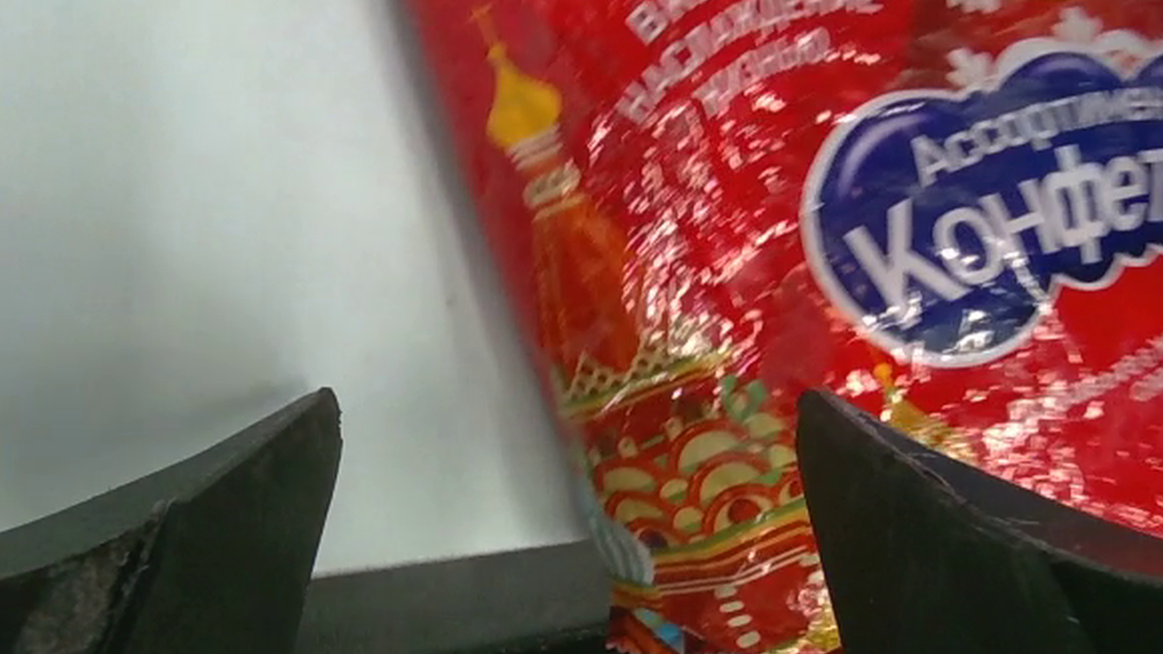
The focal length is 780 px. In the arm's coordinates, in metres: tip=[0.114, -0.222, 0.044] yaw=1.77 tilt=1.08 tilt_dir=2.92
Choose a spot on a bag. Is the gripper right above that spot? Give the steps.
Bag: pixel (817, 109)
Going straight down, the gripper lands at: (467, 406)
Gap right in the image ~ 0.049 m
Gap up in the image ~ 0.062 m
Image right, in the arm's axes = (cos(yaw), sin(yaw)) = (cos(1.77), sin(1.77)) = (-0.198, 0.980)
Image up, in the arm's axes = (-sin(yaw), cos(yaw)) = (-0.980, -0.198)
Move = gap right * image right + gap up * image up = 0.049 * (-0.198, 0.980) + 0.062 * (-0.980, -0.198) = (-0.070, 0.036) m
Target = tip + move = (0.114, -0.222) + (-0.070, 0.036) = (0.044, -0.186) m
Distance to move = sqrt((-0.070)**2 + 0.036**2) = 0.079 m
Lined up (within 0.02 m)? 0.079 >= 0.02, so no
